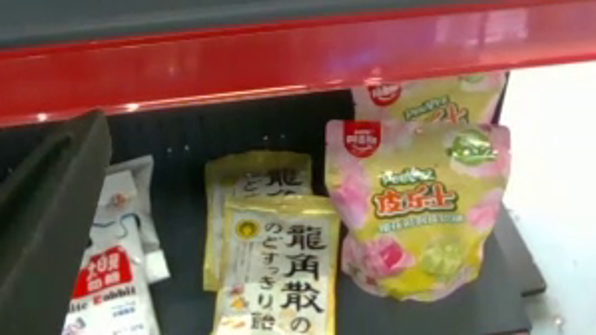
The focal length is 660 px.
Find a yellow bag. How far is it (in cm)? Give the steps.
Position in the image: (276, 298)
Endpoints: (223, 272), (335, 277)
Apparent span = √((335 - 223)² + (277 - 272)²) = 112 px
True span ≈ 12.0 cm
Depth = focal length × true span / apparent span = 660 × 12.0 / 112 = 70.7 cm
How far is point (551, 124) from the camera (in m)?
1.689
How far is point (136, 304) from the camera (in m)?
0.681
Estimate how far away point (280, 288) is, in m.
0.695
